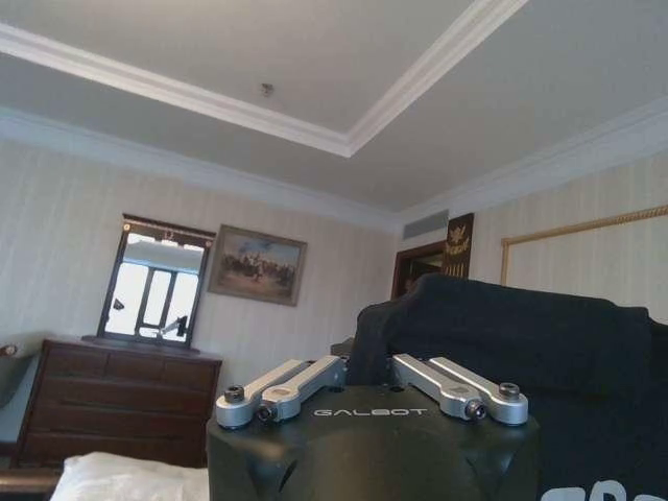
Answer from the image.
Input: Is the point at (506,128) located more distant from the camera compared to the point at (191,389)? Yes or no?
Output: No.
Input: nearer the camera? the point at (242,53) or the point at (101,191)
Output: The point at (242,53).
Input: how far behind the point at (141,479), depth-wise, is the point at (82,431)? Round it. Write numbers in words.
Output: One hundred thirty-three centimetres.
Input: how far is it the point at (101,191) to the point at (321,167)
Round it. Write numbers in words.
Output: One hundred seventy-nine centimetres.
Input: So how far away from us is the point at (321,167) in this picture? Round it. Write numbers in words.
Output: Three hundred thirty-two centimetres.
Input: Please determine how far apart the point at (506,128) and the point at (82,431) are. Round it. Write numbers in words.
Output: Three hundred twenty-eight centimetres.
